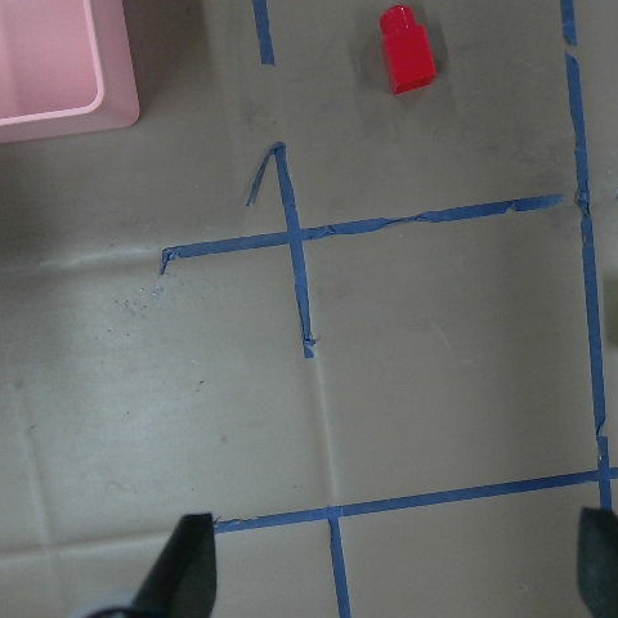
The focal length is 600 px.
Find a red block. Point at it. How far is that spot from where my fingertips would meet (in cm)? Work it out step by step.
Where the fingertips would meet: at (394, 528), depth ≈ 16.0 cm
Red block: at (407, 52), depth ≈ 44.1 cm
Ahead = object depth − fingertip depth = 44.1 − 16.0 = 28.1 cm
Right of the fingertips ≈ 2.9 cm
Down from the fingertips ≈ -24.8 cm
Total distance = √(ahead² + right² + down²) = √(28.1² + 2.9² + (-24.8)²) = 37.6 cm
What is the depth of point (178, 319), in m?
0.492
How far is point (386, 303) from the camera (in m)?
0.496
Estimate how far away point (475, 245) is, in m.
0.491
